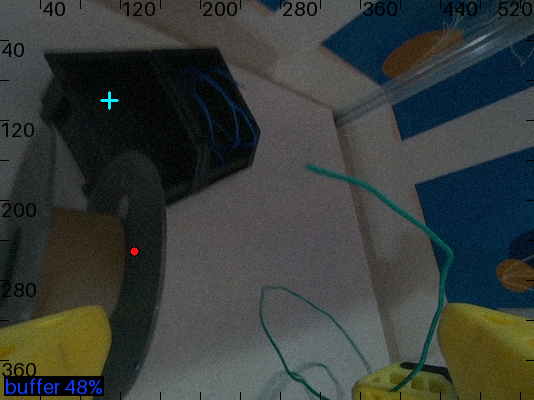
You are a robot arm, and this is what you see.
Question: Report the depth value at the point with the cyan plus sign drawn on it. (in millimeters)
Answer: 415

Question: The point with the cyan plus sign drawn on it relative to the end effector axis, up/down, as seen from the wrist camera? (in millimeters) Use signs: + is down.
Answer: -6

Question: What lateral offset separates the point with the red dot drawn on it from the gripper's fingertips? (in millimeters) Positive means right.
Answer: -93

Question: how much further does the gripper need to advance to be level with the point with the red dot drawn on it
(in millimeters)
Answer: 116

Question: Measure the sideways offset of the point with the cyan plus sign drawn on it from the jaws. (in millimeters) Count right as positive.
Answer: -205

